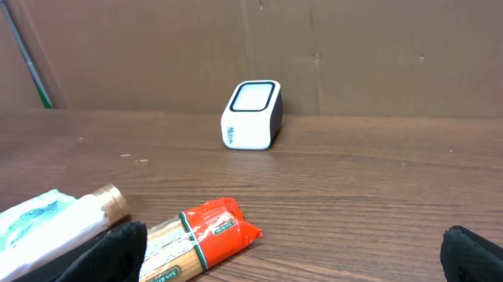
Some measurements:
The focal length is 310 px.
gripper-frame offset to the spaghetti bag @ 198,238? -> 9.7 centimetres left / 16.3 centimetres down / 16.7 centimetres forward.
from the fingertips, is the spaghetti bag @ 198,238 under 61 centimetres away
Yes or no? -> Yes.
